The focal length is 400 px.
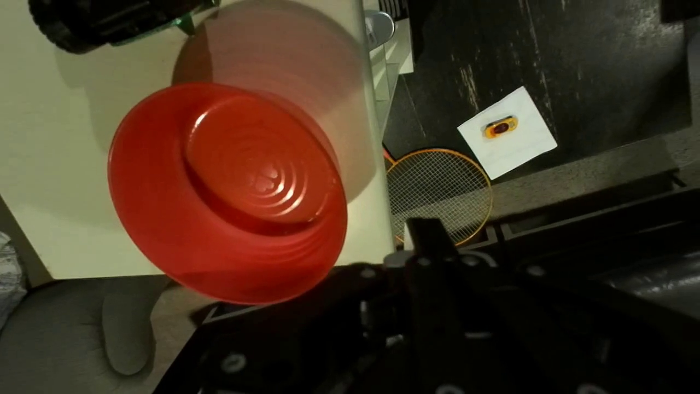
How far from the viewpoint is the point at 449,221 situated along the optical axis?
1.07 meters

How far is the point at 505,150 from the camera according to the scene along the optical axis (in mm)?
958

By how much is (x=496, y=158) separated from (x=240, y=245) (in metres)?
0.84

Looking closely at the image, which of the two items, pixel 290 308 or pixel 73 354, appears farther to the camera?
pixel 73 354

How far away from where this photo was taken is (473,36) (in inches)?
33.85

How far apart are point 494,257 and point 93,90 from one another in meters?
1.30

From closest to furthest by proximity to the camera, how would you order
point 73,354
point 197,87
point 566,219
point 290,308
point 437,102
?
point 290,308 → point 197,87 → point 437,102 → point 73,354 → point 566,219

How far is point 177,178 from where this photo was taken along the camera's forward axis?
9.45 inches

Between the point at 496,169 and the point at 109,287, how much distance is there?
4.317ft

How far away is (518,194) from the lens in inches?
57.68

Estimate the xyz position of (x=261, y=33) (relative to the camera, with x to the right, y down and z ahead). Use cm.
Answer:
(-4.6, -8.3, 20.1)

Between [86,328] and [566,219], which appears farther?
[566,219]

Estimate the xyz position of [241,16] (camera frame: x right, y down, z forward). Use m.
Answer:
(-0.055, -0.091, 0.199)

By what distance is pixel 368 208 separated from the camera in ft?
0.77

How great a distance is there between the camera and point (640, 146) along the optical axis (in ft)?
4.29

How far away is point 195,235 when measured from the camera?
242mm

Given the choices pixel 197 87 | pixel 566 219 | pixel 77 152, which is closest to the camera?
pixel 197 87

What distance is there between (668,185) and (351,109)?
5.039 ft

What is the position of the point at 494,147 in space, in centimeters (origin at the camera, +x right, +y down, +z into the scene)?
(33.7, -12.5, 95.9)

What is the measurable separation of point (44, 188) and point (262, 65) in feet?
0.58

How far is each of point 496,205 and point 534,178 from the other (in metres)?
0.16

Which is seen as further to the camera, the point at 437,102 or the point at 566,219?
the point at 566,219

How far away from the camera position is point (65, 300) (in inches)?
52.45
